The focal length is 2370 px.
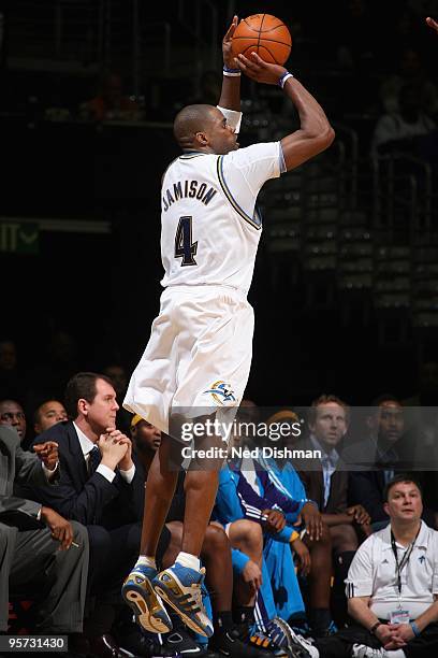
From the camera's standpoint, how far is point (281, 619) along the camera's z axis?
15719 mm

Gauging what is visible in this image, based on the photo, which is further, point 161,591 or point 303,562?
point 303,562

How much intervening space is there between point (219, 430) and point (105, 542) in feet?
9.04

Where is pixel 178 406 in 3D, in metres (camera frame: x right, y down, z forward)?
(-0.20, 0.39, 11.80)

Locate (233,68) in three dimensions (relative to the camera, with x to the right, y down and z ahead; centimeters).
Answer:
(8, -140, 1275)

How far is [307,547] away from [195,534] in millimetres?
4660

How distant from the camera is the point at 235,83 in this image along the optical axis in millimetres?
12802

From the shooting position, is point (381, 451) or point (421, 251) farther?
point (421, 251)

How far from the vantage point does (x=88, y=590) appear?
1461 centimetres

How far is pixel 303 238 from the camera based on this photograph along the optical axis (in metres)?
24.5

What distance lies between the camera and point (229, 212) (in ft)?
39.3

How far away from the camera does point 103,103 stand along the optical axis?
2425cm

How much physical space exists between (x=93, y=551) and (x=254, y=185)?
133 inches

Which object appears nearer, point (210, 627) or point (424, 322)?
point (210, 627)

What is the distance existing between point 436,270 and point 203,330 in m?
13.2

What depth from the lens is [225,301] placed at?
11939mm

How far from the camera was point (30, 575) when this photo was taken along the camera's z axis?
564 inches

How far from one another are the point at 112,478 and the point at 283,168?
323cm

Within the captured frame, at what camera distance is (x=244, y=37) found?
12588 mm

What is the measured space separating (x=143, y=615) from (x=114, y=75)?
1398 cm

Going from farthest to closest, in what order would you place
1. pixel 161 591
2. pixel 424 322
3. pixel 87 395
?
pixel 424 322 → pixel 87 395 → pixel 161 591

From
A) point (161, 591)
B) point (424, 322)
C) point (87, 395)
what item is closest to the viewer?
point (161, 591)

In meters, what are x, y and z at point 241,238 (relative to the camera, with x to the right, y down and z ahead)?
(0.11, -0.46, 12.05)
